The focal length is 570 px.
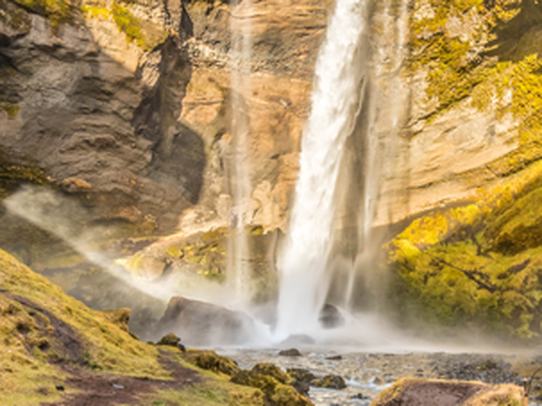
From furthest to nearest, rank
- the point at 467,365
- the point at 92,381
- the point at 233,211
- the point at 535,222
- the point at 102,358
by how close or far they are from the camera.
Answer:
the point at 233,211 → the point at 535,222 → the point at 467,365 → the point at 102,358 → the point at 92,381

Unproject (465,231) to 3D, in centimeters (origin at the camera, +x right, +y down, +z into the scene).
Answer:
(1367, 205, 3816)

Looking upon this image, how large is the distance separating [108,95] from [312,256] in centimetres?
1938

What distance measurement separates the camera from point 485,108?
39.9 meters

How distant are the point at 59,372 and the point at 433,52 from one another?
129ft

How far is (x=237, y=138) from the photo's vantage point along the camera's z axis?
167 ft

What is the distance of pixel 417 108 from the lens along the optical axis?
43910mm

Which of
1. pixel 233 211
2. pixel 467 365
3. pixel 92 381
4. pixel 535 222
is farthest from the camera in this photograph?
pixel 233 211

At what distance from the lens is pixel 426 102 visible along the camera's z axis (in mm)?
43599

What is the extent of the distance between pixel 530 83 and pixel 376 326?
2023 centimetres

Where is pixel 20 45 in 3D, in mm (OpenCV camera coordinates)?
(-15790, -9998, 40338)

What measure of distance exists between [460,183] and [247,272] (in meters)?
18.5

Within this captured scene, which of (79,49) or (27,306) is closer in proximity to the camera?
(27,306)

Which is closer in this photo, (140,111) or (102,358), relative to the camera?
(102,358)

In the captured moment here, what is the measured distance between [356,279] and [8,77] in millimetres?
27679

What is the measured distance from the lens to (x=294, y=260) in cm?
4722

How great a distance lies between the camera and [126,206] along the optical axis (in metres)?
45.5

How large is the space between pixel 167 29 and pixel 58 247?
726 inches

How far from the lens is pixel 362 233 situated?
44.6 metres

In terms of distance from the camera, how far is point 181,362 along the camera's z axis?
56.9ft

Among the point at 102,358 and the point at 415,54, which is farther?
the point at 415,54

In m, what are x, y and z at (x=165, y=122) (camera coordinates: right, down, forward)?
(-8.15, -6.35, 48.65)

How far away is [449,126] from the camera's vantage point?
41.8m
